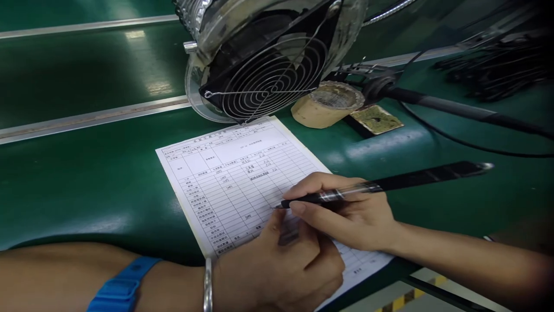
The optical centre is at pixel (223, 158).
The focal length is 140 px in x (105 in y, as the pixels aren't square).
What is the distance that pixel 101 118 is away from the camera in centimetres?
24.1

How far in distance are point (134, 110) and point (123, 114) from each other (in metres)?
0.022

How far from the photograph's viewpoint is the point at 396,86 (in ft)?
0.650

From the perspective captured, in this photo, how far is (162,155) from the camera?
0.690 ft

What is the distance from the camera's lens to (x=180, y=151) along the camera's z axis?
0.214 m

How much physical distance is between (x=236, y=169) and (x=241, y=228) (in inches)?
3.92

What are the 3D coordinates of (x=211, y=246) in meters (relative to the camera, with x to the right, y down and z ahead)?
(-0.014, 0.138, 0.162)

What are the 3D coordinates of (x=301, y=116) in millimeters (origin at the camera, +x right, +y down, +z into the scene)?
(133, -94, 232)

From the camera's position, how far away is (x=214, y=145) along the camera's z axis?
0.221 m

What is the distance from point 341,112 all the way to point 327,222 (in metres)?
0.196

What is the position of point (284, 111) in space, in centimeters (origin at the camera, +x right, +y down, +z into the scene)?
(11.4, -11.3, 25.5)

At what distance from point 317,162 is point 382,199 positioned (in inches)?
3.93

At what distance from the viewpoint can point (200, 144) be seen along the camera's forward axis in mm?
221

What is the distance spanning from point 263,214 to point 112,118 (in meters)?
0.320

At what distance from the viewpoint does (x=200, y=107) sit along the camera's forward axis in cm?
17.9

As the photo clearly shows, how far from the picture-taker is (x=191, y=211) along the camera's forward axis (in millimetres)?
178

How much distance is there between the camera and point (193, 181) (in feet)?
0.644
